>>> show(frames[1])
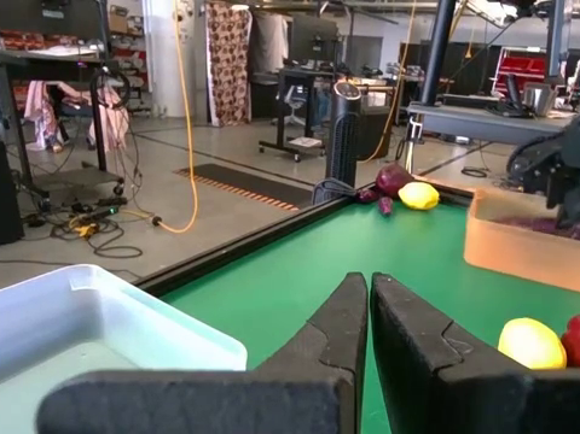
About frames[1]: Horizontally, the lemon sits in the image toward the right.
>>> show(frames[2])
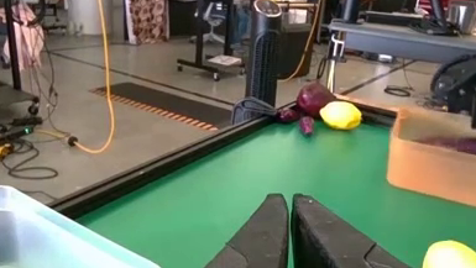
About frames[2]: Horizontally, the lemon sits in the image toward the right.
